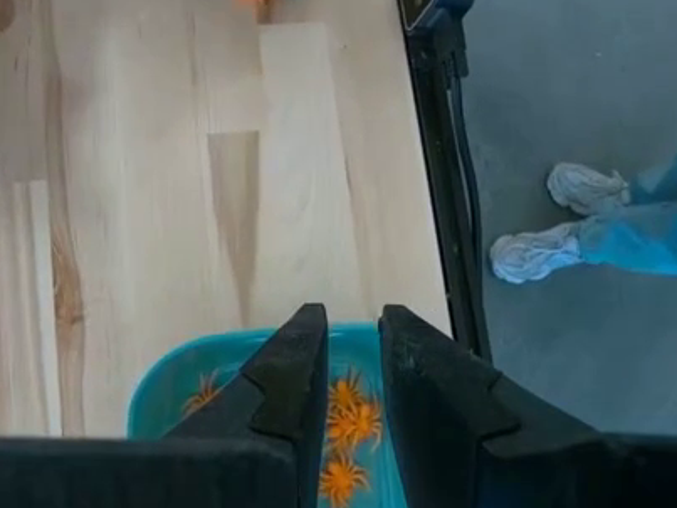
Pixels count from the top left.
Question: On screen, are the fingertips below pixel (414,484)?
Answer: no

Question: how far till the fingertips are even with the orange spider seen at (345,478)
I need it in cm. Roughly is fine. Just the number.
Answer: 14

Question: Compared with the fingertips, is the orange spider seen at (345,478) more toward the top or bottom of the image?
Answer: bottom

